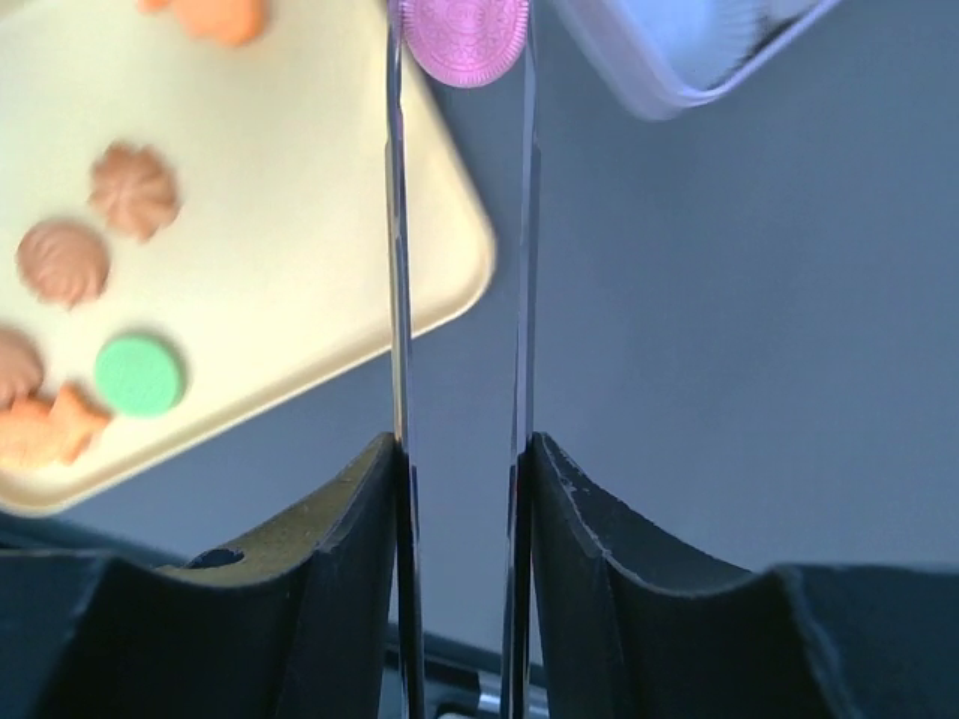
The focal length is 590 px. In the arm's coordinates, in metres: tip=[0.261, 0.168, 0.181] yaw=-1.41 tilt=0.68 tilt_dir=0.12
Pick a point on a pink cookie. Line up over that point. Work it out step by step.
Pink cookie: at (465, 41)
Going straight down, the gripper lands at: (458, 341)
Offset right in the image ≈ 0.000 m
Offset up in the image ≈ 0.100 m
Image right, in the arm's axes = (cos(yaw), sin(yaw)) = (cos(-1.41), sin(-1.41)) = (0.160, -0.987)
Image up, in the arm's axes = (-sin(yaw), cos(yaw)) = (0.987, 0.160)
Move = offset right × image right + offset up × image up = 0.000 × (0.160, -0.987) + 0.100 × (0.987, 0.160) = (0.099, 0.016) m
Goal = tip + move = (0.261, 0.168) + (0.099, 0.016) = (0.360, 0.184) m
Length of the move = √(0.099² + 0.016²) = 0.100 m
Lined up already (within 0.02 m)? 0.100 ≥ 0.02, so no
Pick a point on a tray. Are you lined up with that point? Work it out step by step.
Tray: at (264, 283)
Going straight down, the gripper lands at: (458, 341)
Offset right in the image ≈ -0.100 m
Offset up in the image ≈ 0.029 m
Image right, in the arm's axes = (cos(yaw), sin(yaw)) = (cos(-1.41), sin(-1.41)) = (0.160, -0.987)
Image up, in the arm's axes = (-sin(yaw), cos(yaw)) = (0.987, 0.160)
Move = offset right × image right + offset up × image up = -0.100 × (0.160, -0.987) + 0.029 × (0.987, 0.160) = (0.013, 0.103) m
Goal = tip + move = (0.261, 0.168) + (0.013, 0.103) = (0.274, 0.271) m
Length of the move = √(0.013² + 0.103²) = 0.104 m
Lined up (within 0.02 m)? 0.104 ≥ 0.02, so no
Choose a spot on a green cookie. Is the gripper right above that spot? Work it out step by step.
Green cookie: at (138, 375)
Going straight down, the gripper lands at: (458, 341)
Offset right in the image ≈ -0.166 m
Offset up in the image ≈ -0.018 m
Image right, in the arm's axes = (cos(yaw), sin(yaw)) = (cos(-1.41), sin(-1.41)) = (0.160, -0.987)
Image up, in the arm's axes = (-sin(yaw), cos(yaw)) = (0.987, 0.160)
Move = offset right × image right + offset up × image up = -0.166 × (0.160, -0.987) + (-0.018) × (0.987, 0.160) = (-0.044, 0.161) m
Goal = tip + move = (0.261, 0.168) + (-0.044, 0.161) = (0.217, 0.329) m
Length of the move = √((-0.044)² + 0.161²) = 0.167 m
Lined up (within 0.02 m)? 0.167 ≥ 0.02, so no
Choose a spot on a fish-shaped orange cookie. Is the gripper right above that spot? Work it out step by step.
Fish-shaped orange cookie: at (41, 433)
Going straight down, the gripper lands at: (458, 341)
Offset right in the image ≈ -0.216 m
Offset up in the image ≈ -0.048 m
Image right, in the arm's axes = (cos(yaw), sin(yaw)) = (cos(-1.41), sin(-1.41)) = (0.160, -0.987)
Image up, in the arm's axes = (-sin(yaw), cos(yaw)) = (0.987, 0.160)
Move = offset right × image right + offset up × image up = -0.216 × (0.160, -0.987) + (-0.048) × (0.987, 0.160) = (-0.082, 0.206) m
Goal = tip + move = (0.261, 0.168) + (-0.082, 0.206) = (0.179, 0.374) m
Length of the move = √((-0.082)² + 0.206²) = 0.222 m
Lined up (within 0.02 m)? 0.222 ≥ 0.02, so no
